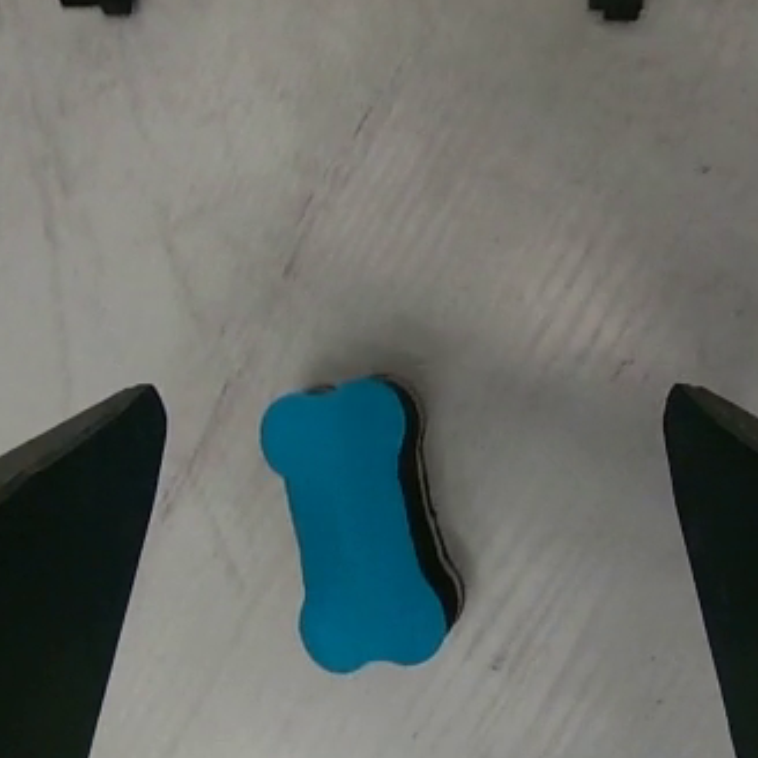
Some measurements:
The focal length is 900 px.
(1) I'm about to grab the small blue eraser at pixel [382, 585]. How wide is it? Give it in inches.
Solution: Probably around 1.4 inches.
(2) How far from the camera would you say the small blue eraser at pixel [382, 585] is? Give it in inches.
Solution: Maybe 8.8 inches.
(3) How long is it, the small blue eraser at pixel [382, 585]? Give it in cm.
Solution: 7.0 centimeters end to end.
